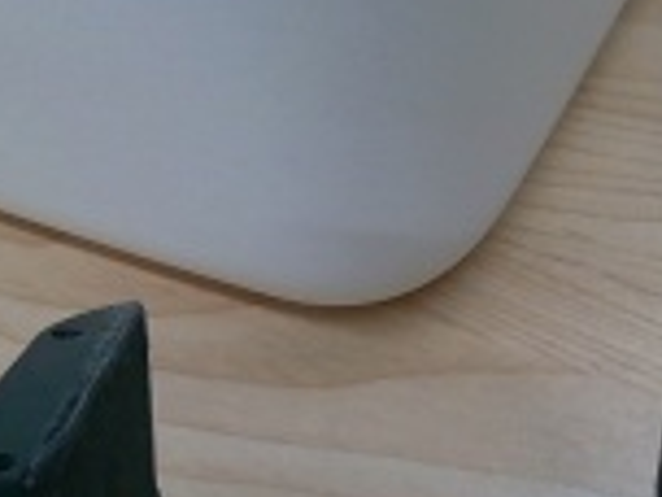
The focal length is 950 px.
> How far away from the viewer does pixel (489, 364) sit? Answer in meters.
0.174
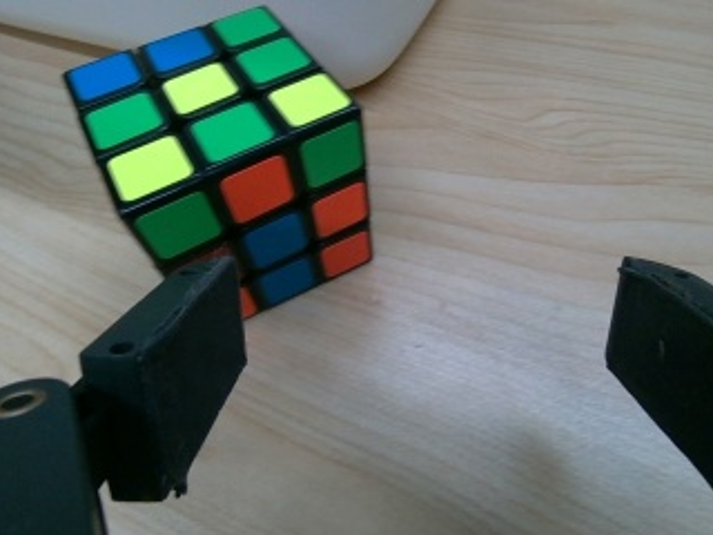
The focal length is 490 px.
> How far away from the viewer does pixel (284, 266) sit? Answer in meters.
0.136
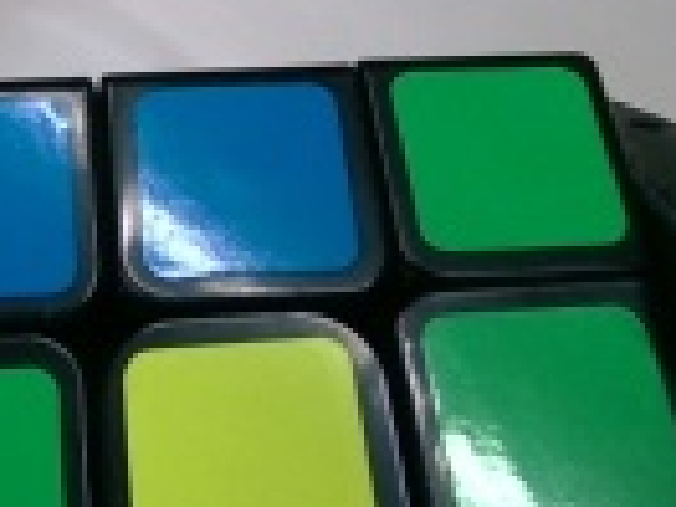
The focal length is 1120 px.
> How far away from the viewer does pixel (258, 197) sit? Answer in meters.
0.086
